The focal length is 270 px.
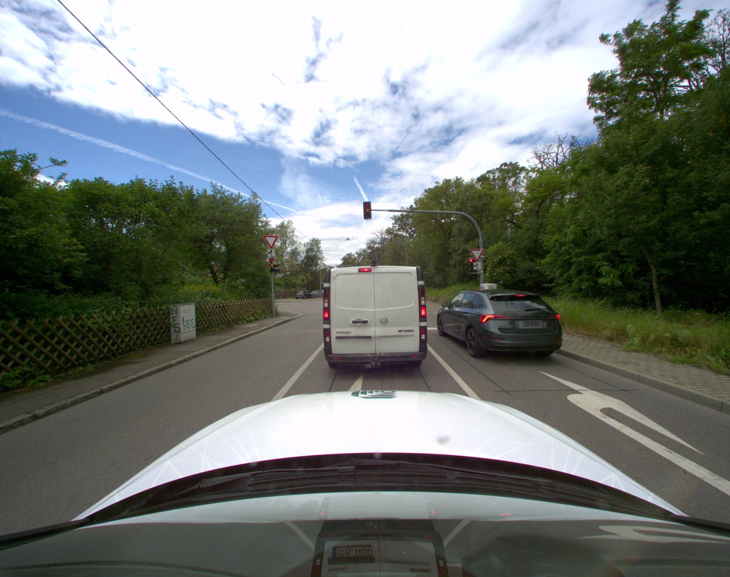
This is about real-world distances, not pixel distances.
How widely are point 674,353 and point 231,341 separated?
33.8 feet

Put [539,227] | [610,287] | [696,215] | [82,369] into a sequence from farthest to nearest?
[539,227] → [610,287] → [696,215] → [82,369]

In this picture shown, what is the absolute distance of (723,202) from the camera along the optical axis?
8.50m

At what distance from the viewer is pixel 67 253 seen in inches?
207

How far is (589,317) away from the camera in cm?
727

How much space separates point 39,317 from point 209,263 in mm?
9157

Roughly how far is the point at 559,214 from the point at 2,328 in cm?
1986

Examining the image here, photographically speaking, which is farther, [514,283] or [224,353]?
[514,283]

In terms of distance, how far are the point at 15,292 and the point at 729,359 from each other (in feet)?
43.2

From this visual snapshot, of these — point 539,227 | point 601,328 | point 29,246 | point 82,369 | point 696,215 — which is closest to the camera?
point 29,246

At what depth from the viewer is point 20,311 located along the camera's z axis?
518cm

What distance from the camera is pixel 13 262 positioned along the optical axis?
4.41m

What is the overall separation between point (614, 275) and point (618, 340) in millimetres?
6148

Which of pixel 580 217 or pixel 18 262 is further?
pixel 580 217

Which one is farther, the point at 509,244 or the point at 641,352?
the point at 509,244

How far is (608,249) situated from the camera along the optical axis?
11736 mm

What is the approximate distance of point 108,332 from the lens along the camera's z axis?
613 centimetres

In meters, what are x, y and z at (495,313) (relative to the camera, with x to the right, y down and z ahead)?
(2.52, 0.53, 5.47)

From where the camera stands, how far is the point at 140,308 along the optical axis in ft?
26.2

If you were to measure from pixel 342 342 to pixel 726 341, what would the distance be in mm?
6310

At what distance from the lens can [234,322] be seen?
11536mm

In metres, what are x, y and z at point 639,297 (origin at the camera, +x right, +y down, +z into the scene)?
(10.85, 0.42, 11.01)

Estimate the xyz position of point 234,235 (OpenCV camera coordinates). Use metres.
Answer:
(-7.65, -2.83, 15.36)
